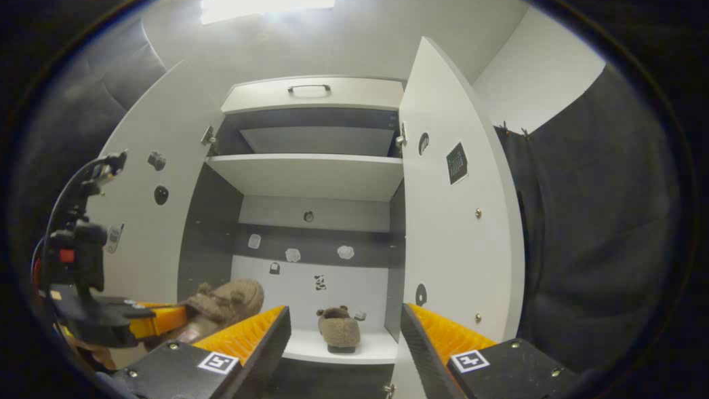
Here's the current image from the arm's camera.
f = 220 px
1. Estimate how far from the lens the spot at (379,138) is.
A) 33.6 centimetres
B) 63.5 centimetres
B)
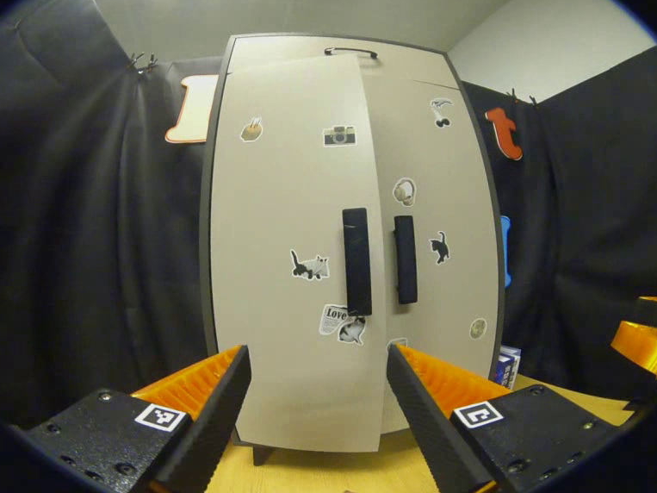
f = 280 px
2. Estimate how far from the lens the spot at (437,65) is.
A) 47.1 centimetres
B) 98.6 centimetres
A)
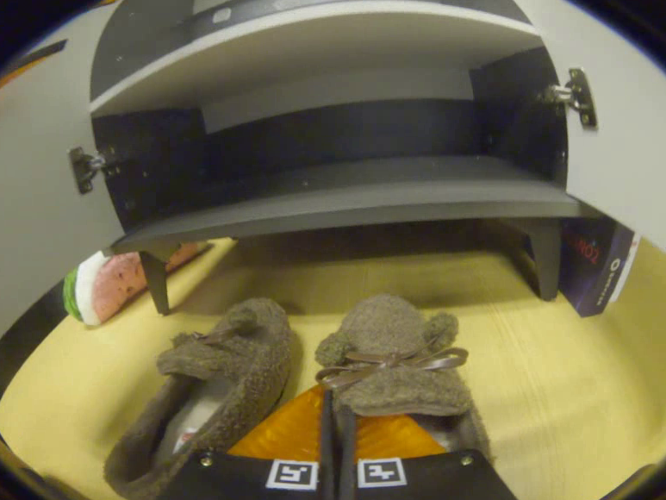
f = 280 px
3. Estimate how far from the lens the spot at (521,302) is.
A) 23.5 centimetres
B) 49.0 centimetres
A)
